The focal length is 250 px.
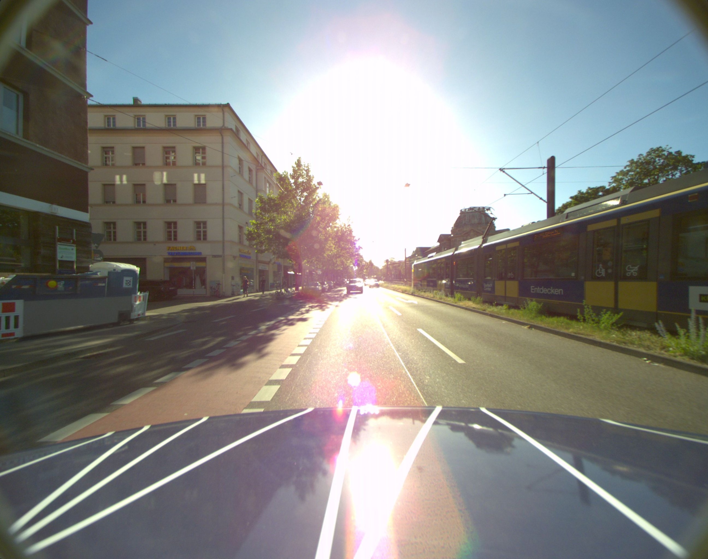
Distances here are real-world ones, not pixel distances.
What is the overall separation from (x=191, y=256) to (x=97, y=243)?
1151 centimetres

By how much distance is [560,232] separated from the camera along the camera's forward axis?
7.33 m

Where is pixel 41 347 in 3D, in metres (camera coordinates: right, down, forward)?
(-7.86, 1.64, 6.22)

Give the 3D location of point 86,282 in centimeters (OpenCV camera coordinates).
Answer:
(-886, 2, 821)

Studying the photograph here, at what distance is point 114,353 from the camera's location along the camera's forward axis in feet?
20.7

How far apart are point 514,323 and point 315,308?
9950 millimetres

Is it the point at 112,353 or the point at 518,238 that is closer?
the point at 112,353

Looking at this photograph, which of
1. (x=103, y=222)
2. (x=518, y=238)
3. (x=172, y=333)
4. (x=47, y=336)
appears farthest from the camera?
(x=103, y=222)

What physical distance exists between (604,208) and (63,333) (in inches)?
587

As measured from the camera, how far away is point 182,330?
8992 mm

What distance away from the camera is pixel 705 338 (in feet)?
14.0

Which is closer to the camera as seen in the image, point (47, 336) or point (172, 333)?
point (47, 336)

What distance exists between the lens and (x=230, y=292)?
22542 mm

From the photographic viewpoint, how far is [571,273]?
697 centimetres

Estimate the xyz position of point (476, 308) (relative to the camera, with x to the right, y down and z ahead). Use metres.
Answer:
(5.33, 1.14, 10.98)

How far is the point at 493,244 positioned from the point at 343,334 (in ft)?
27.8

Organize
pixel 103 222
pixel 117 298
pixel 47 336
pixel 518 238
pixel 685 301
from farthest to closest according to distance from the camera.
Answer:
pixel 103 222 → pixel 117 298 → pixel 518 238 → pixel 47 336 → pixel 685 301

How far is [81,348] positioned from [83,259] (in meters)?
6.50

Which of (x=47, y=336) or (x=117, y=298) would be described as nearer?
(x=47, y=336)

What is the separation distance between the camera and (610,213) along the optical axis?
6.10 metres

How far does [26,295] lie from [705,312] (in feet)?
48.9

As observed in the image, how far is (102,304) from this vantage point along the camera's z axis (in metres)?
8.14

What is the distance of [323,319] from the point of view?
10.4m
